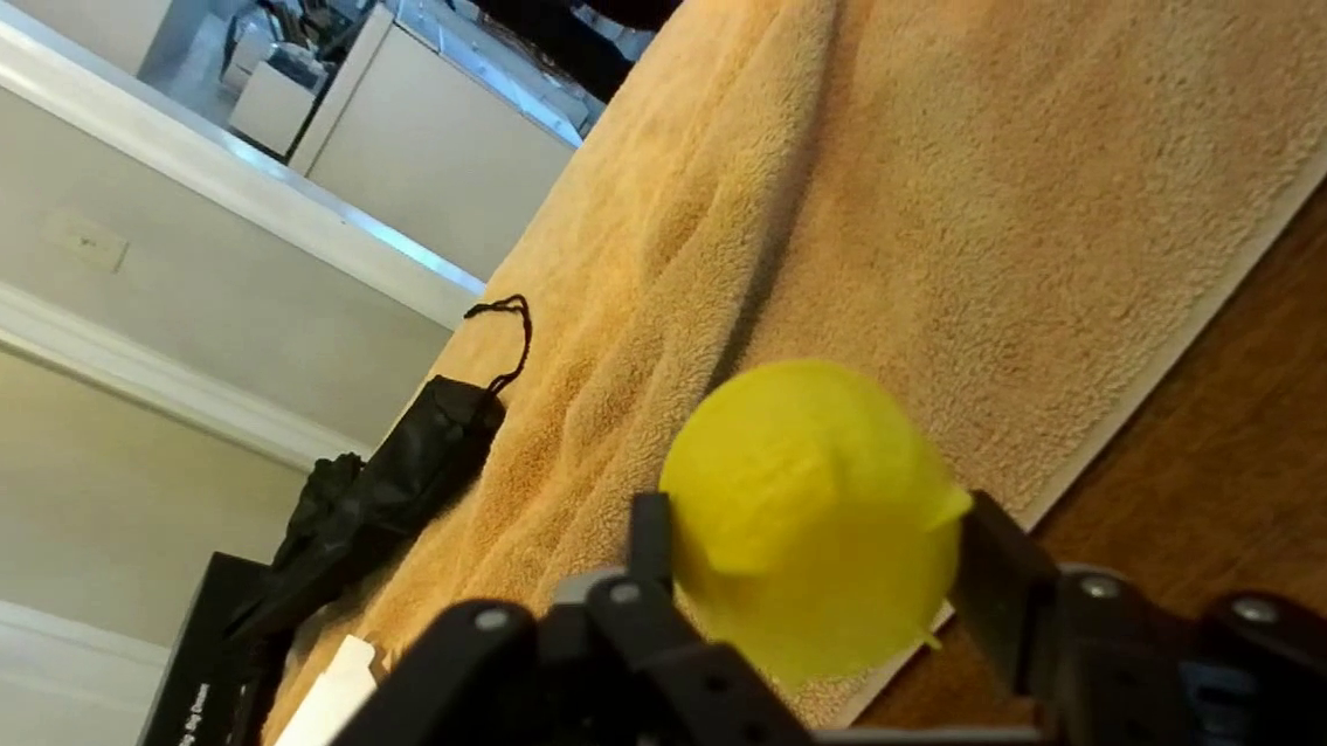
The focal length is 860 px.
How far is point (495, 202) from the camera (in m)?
2.160
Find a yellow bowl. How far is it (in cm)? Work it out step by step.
Position in the image: (804, 491)
Endpoints: (785, 361), (851, 676)
Size in the image = sqrt((851 - 785)^2 + (676 - 361)^2) = 322 px
Real size: about 5.8 cm
Distance from the camera = focal length * real size / size in the image = 860 * 5.8 / 322 = 15.5 cm
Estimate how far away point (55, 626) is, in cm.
203.9
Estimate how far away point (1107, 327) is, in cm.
24.2
